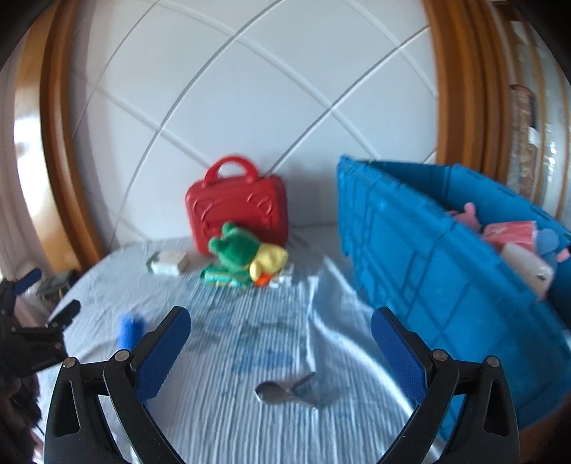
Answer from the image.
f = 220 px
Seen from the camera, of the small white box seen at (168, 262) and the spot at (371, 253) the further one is the small white box seen at (168, 262).
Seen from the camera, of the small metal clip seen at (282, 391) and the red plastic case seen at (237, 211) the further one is the red plastic case.
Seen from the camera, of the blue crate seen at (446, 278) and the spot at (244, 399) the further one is the spot at (244, 399).
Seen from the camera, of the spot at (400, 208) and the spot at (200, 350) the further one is the spot at (200, 350).
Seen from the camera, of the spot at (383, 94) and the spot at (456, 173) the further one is the spot at (383, 94).
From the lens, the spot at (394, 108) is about 61.6 centimetres away.
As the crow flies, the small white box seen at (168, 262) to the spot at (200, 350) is 33.8 centimetres.
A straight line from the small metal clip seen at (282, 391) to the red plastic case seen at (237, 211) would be 45.8 centimetres long.
